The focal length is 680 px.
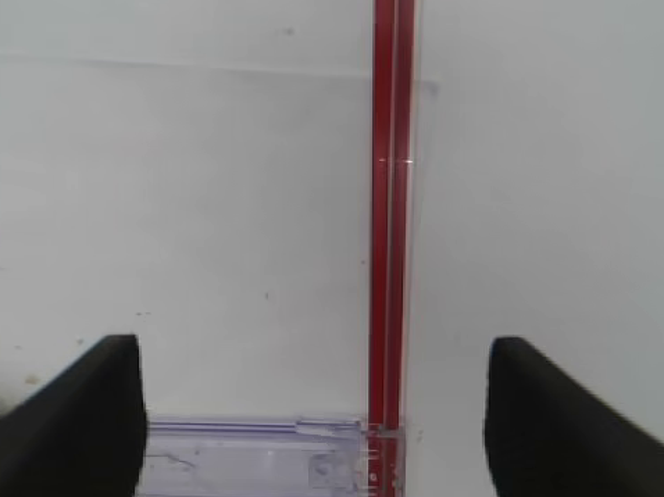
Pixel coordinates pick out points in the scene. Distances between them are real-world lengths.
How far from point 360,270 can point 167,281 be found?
6.0 centimetres

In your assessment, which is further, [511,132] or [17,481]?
[511,132]

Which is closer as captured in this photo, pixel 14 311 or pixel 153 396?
pixel 153 396

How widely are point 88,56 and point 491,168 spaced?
0.115 m

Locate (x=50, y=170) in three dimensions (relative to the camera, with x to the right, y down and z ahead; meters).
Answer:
(-0.082, -0.023, 0.196)

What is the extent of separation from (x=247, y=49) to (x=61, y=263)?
9.0 centimetres

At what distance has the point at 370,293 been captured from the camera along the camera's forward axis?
211mm

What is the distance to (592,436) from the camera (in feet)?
0.283

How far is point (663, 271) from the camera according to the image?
0.669 feet

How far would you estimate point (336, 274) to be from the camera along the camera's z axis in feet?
0.683

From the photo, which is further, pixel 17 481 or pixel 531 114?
pixel 531 114

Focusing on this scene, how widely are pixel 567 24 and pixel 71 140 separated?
0.139 meters

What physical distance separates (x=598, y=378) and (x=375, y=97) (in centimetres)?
11.6

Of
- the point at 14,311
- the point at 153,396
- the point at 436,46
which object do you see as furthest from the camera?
the point at 14,311

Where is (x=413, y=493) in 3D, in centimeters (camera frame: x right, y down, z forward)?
(2.8, 8.5, 24.6)

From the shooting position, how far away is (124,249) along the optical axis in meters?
0.207

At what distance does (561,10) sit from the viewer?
0.172 meters

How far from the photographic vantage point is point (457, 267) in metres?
0.206

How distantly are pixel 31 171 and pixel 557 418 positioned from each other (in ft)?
0.538

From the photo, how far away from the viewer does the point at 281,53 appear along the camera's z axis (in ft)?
0.586

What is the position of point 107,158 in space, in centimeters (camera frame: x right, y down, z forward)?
(-6.5, -2.6, 19.4)

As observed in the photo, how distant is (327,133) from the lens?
0.188 meters

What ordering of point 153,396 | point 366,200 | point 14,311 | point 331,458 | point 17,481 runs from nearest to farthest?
point 17,481
point 153,396
point 366,200
point 14,311
point 331,458
